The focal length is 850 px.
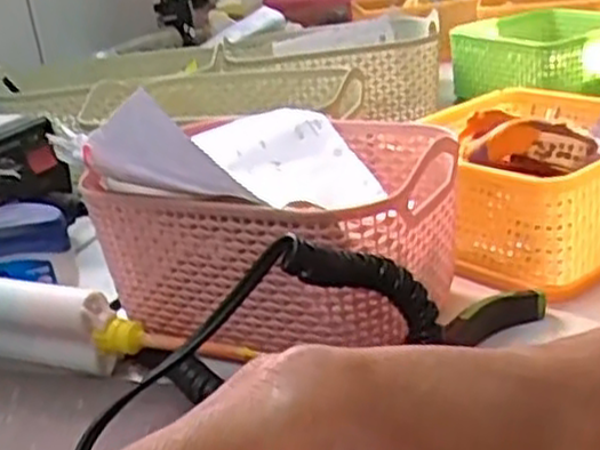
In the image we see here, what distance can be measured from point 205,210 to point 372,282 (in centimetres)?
7.7

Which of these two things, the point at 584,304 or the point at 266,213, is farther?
the point at 584,304

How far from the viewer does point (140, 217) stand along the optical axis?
0.380 meters

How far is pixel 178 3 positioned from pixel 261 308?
2.051ft

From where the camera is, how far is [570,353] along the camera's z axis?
192 millimetres

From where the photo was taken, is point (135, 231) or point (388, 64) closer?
point (135, 231)

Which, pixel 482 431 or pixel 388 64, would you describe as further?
pixel 388 64

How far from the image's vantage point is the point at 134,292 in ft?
1.340

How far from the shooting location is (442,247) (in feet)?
1.259

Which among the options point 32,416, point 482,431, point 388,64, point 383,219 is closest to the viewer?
point 482,431

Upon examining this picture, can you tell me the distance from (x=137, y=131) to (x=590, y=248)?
0.731 ft

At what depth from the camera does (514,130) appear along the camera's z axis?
0.452m

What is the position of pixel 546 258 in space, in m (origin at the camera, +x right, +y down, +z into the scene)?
(0.118, 0.016, 0.402)

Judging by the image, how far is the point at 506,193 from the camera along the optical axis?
40.4 centimetres

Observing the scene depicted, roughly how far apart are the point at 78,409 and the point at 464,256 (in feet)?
0.670

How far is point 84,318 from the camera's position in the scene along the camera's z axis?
38.1 centimetres

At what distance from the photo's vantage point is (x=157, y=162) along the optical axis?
1.138ft

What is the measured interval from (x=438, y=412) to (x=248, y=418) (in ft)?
0.118

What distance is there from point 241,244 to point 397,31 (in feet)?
1.390

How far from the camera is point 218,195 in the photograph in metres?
0.350

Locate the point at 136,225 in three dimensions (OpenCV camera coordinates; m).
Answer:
(-0.072, 0.000, 0.384)

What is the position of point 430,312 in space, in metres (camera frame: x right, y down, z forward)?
(0.052, 0.035, 0.337)

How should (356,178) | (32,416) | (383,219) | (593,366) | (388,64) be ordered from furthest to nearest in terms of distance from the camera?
(388,64) > (356,178) > (32,416) > (383,219) > (593,366)
